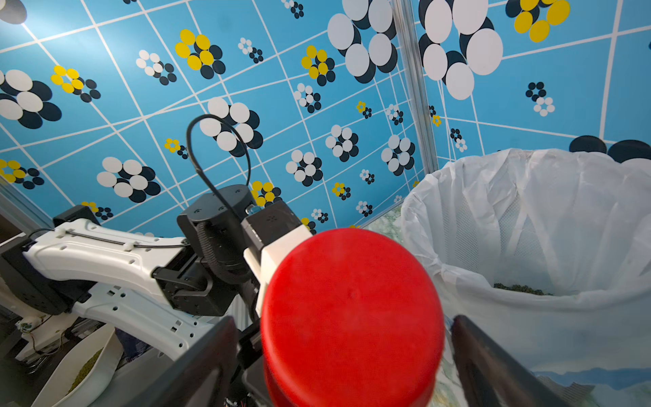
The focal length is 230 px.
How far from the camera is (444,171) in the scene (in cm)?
35.3

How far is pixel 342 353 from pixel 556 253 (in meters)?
0.410

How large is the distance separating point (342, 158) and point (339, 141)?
0.050 metres

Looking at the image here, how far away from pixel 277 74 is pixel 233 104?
0.435 ft

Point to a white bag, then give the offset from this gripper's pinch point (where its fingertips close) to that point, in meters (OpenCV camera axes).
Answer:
(528,229), offset (0.289, -0.007, 0.252)

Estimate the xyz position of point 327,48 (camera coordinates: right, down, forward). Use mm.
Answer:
(-30, -371, 598)

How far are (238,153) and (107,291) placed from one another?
368 mm

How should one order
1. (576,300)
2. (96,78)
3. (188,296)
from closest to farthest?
(576,300) < (188,296) < (96,78)

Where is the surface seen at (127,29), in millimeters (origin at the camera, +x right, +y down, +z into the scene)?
(-430, -320, 460)

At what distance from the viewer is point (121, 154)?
518 millimetres

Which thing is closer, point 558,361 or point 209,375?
point 209,375

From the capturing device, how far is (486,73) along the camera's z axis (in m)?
0.529

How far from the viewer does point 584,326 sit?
16.7 centimetres

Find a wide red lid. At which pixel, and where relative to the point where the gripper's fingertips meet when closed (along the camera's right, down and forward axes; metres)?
(352,317), offset (0.004, -0.015, -0.022)

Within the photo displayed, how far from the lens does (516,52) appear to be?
0.460 meters

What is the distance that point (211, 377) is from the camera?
0.080 m

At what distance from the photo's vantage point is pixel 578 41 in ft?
1.238

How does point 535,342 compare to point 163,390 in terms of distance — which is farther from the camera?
point 535,342

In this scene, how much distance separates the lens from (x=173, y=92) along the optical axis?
0.517 m
